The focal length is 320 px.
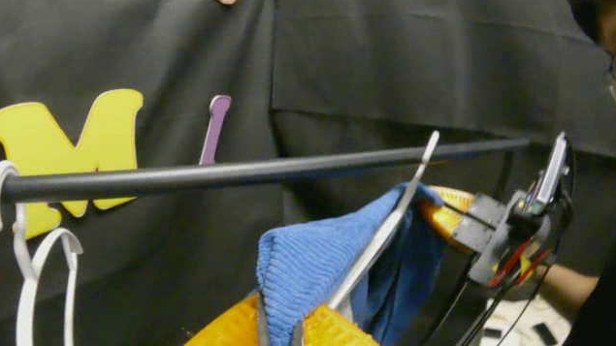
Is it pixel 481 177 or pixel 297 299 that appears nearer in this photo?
pixel 297 299

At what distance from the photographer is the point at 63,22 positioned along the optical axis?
36.1 cm

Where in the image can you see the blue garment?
(305, 267)

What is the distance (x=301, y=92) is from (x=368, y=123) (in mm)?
252

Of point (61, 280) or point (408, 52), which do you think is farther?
point (408, 52)

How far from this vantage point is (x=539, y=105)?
67.8 centimetres

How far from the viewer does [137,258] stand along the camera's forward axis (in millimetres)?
658

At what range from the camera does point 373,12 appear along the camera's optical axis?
2.667ft

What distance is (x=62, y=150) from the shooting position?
444 millimetres

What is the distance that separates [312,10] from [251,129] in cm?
50.1

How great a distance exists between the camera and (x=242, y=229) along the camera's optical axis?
3.493ft

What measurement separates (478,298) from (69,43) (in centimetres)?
135.2

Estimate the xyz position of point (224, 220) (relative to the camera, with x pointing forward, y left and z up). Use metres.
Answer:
(0.963, 0.266, -0.176)

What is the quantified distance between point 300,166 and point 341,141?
0.795m

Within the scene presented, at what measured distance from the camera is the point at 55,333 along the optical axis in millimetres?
433

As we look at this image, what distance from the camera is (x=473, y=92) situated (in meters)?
0.760

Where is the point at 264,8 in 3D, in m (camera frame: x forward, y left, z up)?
(0.894, 0.137, 0.624)
